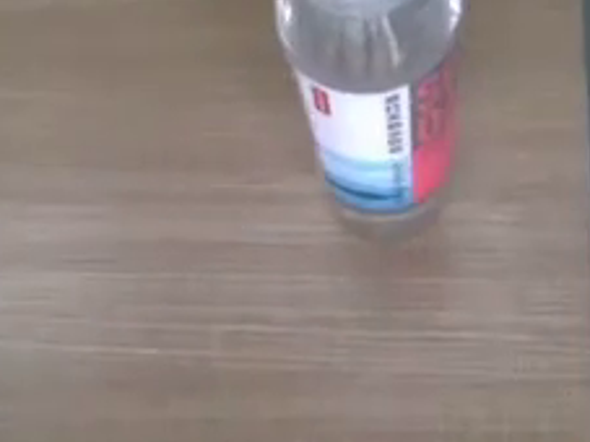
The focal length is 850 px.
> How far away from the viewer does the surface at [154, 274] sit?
about 0.417 meters
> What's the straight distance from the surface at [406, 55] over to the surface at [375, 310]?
about 0.178 meters
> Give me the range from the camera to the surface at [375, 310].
about 0.394 meters
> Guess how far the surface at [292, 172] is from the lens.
about 0.423 meters
